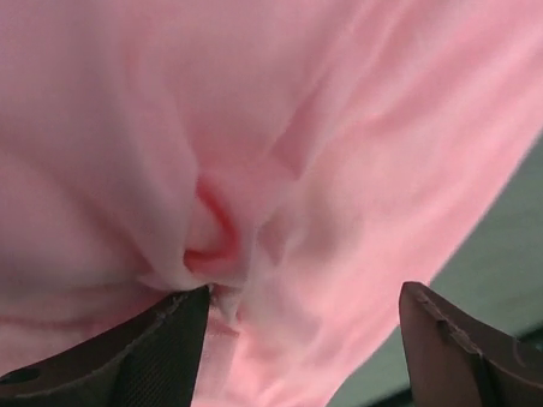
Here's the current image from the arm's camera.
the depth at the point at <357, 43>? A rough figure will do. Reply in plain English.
From where the picture was taken, the point at <357, 43> is about 0.14 meters away.
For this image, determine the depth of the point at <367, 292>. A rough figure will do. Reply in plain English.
From the lens, the point at <367, 292> is about 0.18 meters away.
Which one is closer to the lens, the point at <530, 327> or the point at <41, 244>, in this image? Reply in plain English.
From the camera's viewpoint, the closer of the point at <530, 327> and the point at <41, 244> is the point at <41, 244>.
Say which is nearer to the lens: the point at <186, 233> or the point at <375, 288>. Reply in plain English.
Of the point at <186, 233> and the point at <375, 288>, the camera is closer to the point at <186, 233>.
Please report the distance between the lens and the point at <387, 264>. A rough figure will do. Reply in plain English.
As far as I can tell, the point at <387, 264> is 0.18 meters from the camera.
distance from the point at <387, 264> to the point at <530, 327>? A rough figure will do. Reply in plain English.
The straight-line distance between the point at <387, 264> and the point at <530, 327> is 0.18 meters.
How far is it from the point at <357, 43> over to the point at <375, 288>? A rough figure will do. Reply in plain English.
The vector from the point at <357, 43> to the point at <375, 288> has a length of 0.09 meters.
